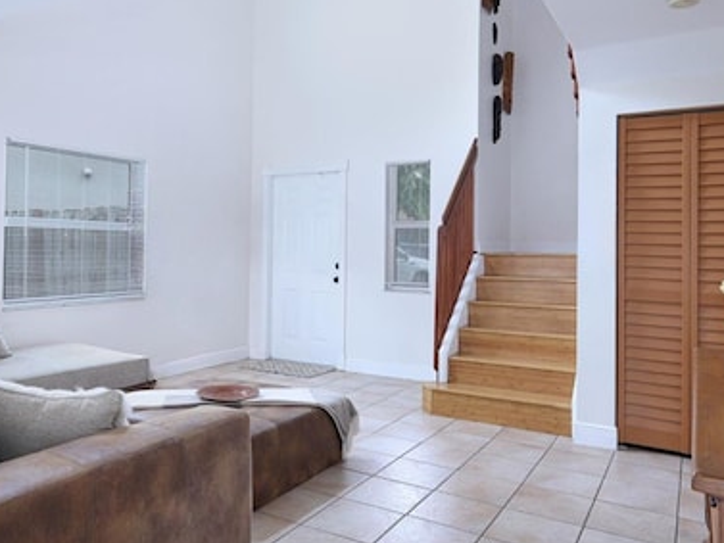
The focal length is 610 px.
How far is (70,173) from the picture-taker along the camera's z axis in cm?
452

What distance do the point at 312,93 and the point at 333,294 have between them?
202 cm

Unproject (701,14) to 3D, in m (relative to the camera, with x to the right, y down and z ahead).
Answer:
(1.68, -1.29, 3.11)

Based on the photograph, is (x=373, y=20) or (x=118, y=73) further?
(x=373, y=20)

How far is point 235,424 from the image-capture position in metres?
1.76

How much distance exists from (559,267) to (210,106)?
3.49 m

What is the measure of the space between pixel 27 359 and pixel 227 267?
8.23 ft

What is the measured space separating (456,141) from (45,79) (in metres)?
3.35

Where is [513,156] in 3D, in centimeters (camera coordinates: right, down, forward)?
(155, -120, 636)

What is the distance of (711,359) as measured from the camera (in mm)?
2271

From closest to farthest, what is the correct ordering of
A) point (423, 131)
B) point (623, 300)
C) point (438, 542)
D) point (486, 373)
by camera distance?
point (438, 542) < point (623, 300) < point (486, 373) < point (423, 131)

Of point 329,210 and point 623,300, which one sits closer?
point 623,300

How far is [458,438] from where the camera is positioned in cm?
385

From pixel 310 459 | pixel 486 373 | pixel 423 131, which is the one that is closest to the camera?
pixel 310 459

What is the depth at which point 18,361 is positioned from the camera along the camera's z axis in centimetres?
361

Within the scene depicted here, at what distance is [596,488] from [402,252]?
288 centimetres

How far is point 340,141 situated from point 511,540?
4.10m

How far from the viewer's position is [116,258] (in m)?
4.90

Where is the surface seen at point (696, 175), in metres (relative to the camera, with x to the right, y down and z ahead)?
(1.84, -0.54, 3.52)

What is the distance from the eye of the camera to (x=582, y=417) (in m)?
3.84

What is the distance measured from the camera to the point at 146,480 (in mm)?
1448

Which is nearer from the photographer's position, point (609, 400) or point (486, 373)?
point (609, 400)

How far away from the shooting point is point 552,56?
621 cm
